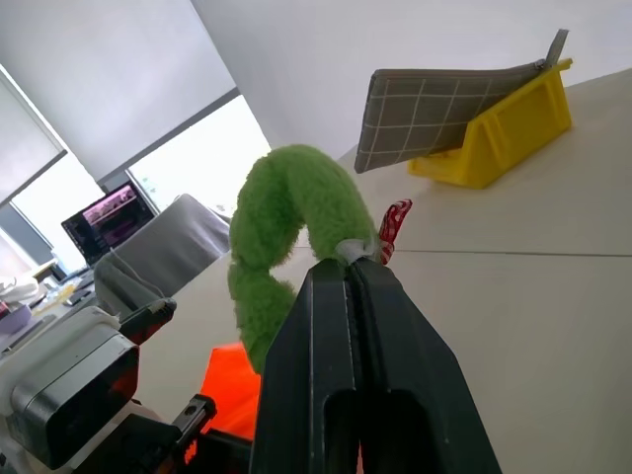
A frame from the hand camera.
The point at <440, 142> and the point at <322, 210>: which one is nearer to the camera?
The point at <322, 210>.

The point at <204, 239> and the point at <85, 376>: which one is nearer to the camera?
The point at <85, 376>.

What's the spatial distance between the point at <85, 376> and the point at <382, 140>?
14.5 in.

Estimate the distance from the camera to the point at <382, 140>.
16.9 in.

